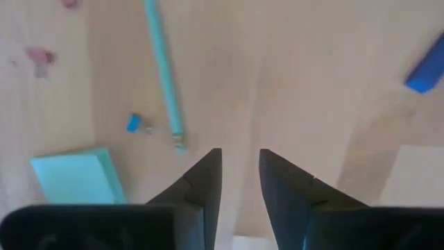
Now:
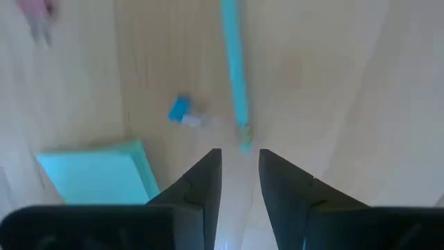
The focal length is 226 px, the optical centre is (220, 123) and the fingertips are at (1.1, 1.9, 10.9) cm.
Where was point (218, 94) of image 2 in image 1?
[159, 112]
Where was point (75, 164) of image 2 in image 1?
[58, 166]
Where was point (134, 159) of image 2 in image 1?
[102, 162]
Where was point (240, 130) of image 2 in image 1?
[175, 138]
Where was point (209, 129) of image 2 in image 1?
[154, 138]
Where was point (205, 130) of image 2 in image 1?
[152, 139]
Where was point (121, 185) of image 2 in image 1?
[92, 183]
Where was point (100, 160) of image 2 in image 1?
[77, 162]
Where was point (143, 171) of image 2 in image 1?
[109, 172]
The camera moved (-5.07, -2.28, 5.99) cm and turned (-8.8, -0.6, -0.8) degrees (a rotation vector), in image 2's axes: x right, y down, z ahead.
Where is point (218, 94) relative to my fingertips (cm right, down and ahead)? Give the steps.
Match in image 1: (159, 112)
Lens distortion: small
Without the rotation = (159, 112) rotated by (8.8, 0.6, 0.8) degrees = (161, 76)
Shift in x = 161 - 218 = -57 px
Pixels from centre = 161 - 220 = -59 px
Depth = (focal length * move right - pixels from centre * move ahead) / shift = (226 * (-5.07) - (-59) * 5.99) / (-57) = (-1145.82 - (-353.41)) / (-57) = -792.41 / (-57) = 13.9 cm
Right of the camera = (x - centre x) * depth / focal length = (218 - 220) * 13.9 / 226 = -0.1 cm
Down from the camera = (y - centre y) * depth / focal length = (94 - 123) * 13.9 / 226 = -1.8 cm
Offset = (right, down, depth) - fingertips = (-0.1, -1.8, 13.9) - (1.1, 1.9, 10.9) = (-1.2, -3.7, 3.0) cm
Between the fingers? no
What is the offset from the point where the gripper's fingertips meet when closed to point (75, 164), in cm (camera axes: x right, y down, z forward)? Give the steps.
Match in image 1: (58, 166)
Lens distortion: small
Without the rotation = (58, 166) rotated by (8.8, 0.6, 0.8) degrees = (64, 128)
Shift in y = 128 - 164 = -36 px
Pixels from centre = 128 - 123 = 5 px
Depth = (focal length * move down - pixels from centre * move ahead) / shift = (226 * (-2.28) - 5 * 5.99) / (-36) = (-515.28 - 29.95) / (-36) = -545.23 / (-36) = 15.1 cm
Right of the camera: about -9.9 cm
Down from the camera: about 2.8 cm
Offset = (right, down, depth) - fingertips = (-9.9, 2.8, 15.1) - (1.1, 1.9, 10.9) = (-11.0, 0.9, 4.2) cm
Between the fingers? no
